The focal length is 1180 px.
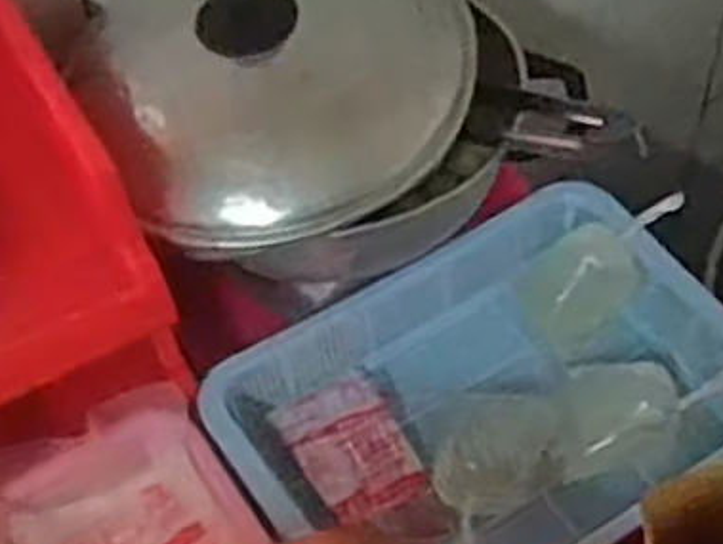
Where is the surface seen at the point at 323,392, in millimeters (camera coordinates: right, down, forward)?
(-24, 74, 732)

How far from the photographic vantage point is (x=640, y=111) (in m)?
1.288

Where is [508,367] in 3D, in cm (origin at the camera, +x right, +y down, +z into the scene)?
(9.3, 6.0, 74.2)

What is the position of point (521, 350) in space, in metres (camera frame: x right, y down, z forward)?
(0.102, 0.050, 0.745)

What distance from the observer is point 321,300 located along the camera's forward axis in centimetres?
77.9

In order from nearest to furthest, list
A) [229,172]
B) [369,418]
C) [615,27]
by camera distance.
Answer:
[229,172] → [369,418] → [615,27]

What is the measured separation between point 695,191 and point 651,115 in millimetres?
100

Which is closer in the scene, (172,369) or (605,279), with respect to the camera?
(172,369)

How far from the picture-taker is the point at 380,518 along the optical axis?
26.74 inches

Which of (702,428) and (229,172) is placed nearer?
(229,172)

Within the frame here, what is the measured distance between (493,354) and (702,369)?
13.1cm

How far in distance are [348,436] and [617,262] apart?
201 millimetres

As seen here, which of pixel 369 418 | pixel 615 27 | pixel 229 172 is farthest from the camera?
pixel 615 27

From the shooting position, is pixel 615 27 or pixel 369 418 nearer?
pixel 369 418

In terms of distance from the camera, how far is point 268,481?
26.25 inches

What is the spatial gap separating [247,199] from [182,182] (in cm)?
3.7

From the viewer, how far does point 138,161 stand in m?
0.647

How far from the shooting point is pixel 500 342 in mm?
746

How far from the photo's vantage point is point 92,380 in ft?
2.322

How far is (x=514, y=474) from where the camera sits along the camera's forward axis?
0.673 m

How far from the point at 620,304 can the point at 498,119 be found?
0.147 metres

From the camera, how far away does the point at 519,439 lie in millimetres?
731

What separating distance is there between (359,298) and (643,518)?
252 millimetres
